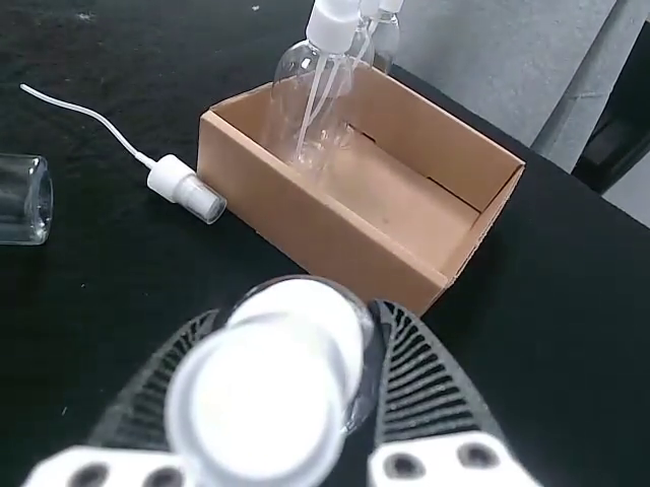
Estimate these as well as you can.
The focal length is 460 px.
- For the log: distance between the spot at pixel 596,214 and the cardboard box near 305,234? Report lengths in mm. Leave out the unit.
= 262
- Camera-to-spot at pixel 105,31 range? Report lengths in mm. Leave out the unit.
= 347
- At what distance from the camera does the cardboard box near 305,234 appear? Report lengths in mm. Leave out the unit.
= 237
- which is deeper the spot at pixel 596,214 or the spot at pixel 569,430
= spot at pixel 596,214
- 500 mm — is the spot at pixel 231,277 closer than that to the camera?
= yes
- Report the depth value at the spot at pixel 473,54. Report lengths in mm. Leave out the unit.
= 564
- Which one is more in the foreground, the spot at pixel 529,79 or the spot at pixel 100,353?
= spot at pixel 100,353
